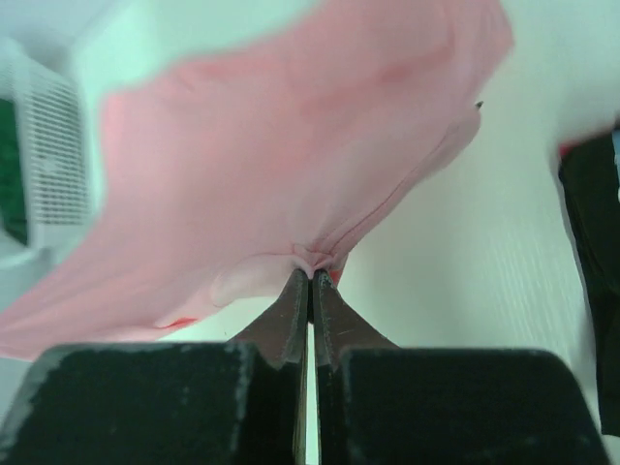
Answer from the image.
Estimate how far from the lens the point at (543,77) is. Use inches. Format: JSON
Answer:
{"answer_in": 11.6}
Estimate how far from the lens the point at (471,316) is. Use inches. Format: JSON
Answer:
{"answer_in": 13.1}
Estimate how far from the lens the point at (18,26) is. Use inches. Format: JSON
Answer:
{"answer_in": 24.0}
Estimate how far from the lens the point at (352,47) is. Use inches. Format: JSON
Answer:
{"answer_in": 15.2}
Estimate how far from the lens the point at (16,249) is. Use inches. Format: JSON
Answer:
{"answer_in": 28.4}
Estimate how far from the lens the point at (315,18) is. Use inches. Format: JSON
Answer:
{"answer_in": 16.2}
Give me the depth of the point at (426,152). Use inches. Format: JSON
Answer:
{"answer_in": 13.6}
